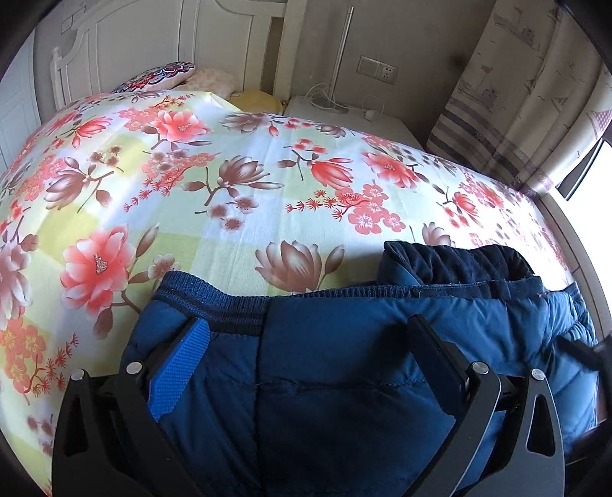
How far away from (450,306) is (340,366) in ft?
0.24

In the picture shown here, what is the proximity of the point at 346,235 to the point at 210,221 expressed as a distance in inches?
4.56

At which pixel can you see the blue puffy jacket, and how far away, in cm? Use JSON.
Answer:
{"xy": [337, 375], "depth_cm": 9.8}

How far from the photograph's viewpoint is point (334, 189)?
23.6 cm

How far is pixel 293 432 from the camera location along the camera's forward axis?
0.08 metres

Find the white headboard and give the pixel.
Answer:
[161, 42]

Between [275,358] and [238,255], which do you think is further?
[238,255]

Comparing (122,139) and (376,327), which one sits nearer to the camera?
(376,327)

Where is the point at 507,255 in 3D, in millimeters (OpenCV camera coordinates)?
(223, 2, 195)

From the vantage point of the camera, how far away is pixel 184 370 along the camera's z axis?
0.255ft

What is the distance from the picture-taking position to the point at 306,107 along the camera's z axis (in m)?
0.78

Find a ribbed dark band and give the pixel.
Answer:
(214,298)

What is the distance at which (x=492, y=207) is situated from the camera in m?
0.31

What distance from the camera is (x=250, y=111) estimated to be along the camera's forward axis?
69.5 cm

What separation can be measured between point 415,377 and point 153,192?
0.844 ft

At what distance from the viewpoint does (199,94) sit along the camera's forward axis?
295 mm

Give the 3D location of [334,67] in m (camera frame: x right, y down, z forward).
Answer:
(0.112, -0.776, 0.760)

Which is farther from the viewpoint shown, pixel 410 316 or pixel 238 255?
pixel 238 255

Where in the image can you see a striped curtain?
(528, 115)

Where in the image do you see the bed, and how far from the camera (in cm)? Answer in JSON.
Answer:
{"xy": [237, 199], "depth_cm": 20.4}

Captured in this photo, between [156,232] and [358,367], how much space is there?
7.05 inches

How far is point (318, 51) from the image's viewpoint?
0.71m
